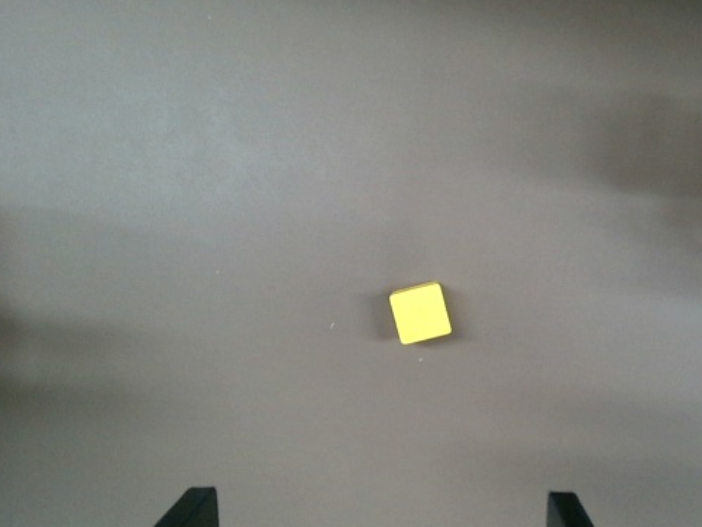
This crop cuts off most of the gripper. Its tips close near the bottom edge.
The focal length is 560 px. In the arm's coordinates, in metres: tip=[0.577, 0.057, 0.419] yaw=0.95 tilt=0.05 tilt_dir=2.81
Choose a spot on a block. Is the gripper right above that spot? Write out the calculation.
Block: at (419, 312)
Going straight down, the gripper lands at: (415, 338)
Offset right in the image ≈ 0.003 m
Offset up in the image ≈ 0.025 m
Image right, in the arm's axes = (cos(yaw), sin(yaw)) = (cos(0.95), sin(0.95)) = (0.582, 0.813)
Image up, in the arm's axes = (-sin(yaw), cos(yaw)) = (-0.813, 0.582)
Move = offset right × image right + offset up × image up = 0.003 × (0.582, 0.813) + 0.025 × (-0.813, 0.582) = (-0.019, 0.017) m
Target = tip + move = (0.577, 0.057) + (-0.019, 0.017) = (0.558, 0.074) m
Distance to move = √((-0.019)² + 0.017²) = 0.025 m
Lined up (within 0.02 m)? 0.025 ≥ 0.02, so no
